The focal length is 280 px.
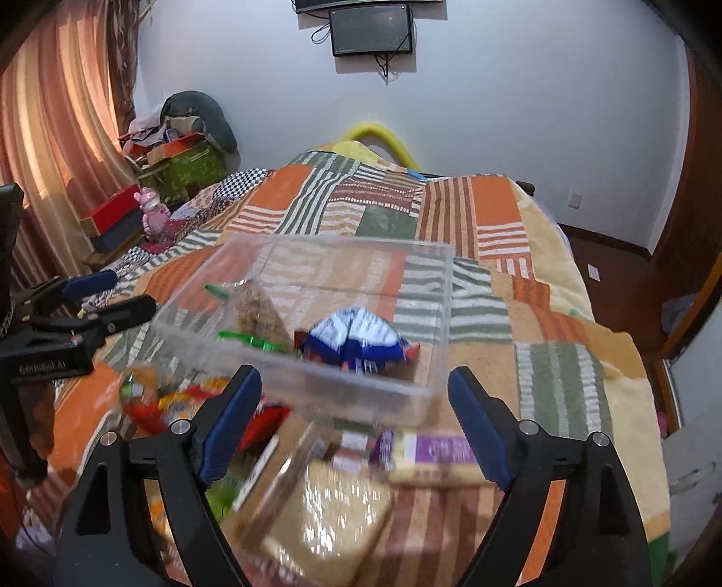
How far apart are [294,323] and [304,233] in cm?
30.3

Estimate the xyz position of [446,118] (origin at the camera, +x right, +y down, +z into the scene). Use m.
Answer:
(0.486, -0.940, 1.163)

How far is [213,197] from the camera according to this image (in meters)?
1.00

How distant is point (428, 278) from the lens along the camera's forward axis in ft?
1.11

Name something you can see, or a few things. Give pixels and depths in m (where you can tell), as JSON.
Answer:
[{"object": "blue-and-white packet", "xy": [355, 340], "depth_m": 0.191}, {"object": "purple-labelled bar", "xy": [433, 456], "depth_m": 0.161}, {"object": "clear plastic bin", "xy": [433, 316]}]

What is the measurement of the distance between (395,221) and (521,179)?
1.26 meters

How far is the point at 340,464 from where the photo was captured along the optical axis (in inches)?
7.04

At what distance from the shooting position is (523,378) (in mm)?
209

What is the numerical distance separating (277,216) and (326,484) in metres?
0.58

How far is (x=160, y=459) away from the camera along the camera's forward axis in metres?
0.05

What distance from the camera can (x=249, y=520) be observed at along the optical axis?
0.389 ft

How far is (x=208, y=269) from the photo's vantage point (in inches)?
10.95

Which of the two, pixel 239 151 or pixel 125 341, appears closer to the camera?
pixel 125 341

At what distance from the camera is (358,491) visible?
13.4cm

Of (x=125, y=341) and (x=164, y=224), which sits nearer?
(x=125, y=341)

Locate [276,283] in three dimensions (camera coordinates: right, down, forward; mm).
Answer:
(-101, -22, 359)

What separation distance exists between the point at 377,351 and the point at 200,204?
1.16 m

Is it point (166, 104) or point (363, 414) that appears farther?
point (166, 104)
